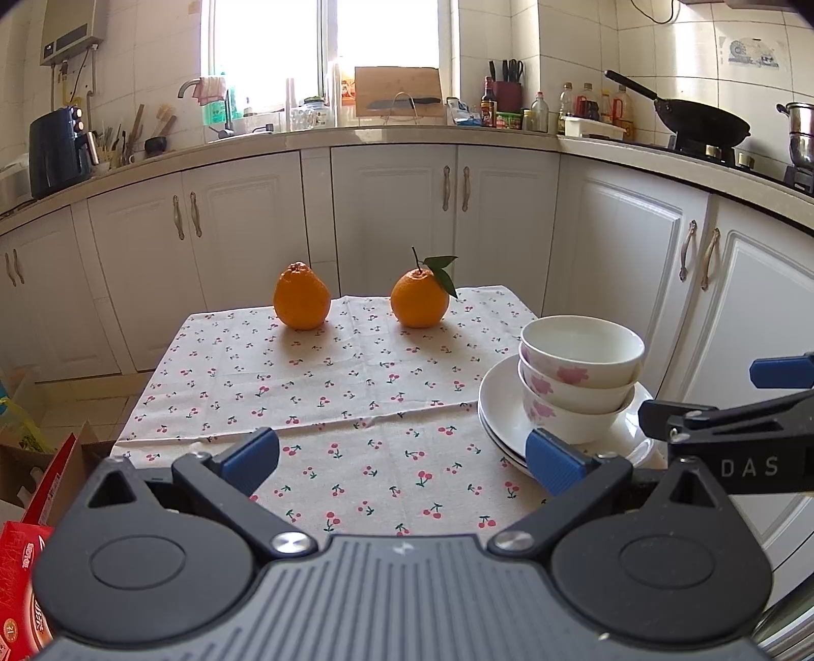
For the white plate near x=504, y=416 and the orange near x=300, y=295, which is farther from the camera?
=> orange
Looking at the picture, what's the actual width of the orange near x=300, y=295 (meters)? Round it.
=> 0.09
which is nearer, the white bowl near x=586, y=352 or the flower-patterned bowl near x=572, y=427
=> flower-patterned bowl
